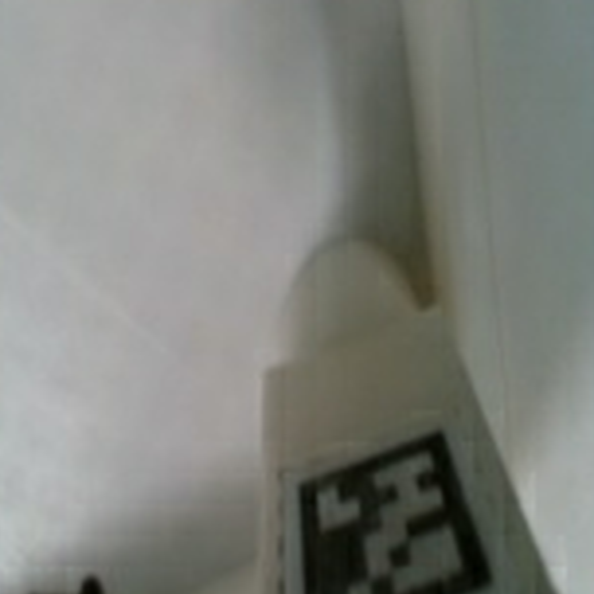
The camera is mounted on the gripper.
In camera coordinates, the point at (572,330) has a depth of 10 centimeters.
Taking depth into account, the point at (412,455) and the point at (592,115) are 4 centimeters apart.
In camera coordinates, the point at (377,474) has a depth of 8 centimeters.
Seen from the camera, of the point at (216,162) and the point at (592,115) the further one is the point at (216,162).
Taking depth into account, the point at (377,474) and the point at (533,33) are 5 centimeters apart.
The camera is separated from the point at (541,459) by 11 centimeters.
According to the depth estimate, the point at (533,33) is 9 centimeters from the camera.
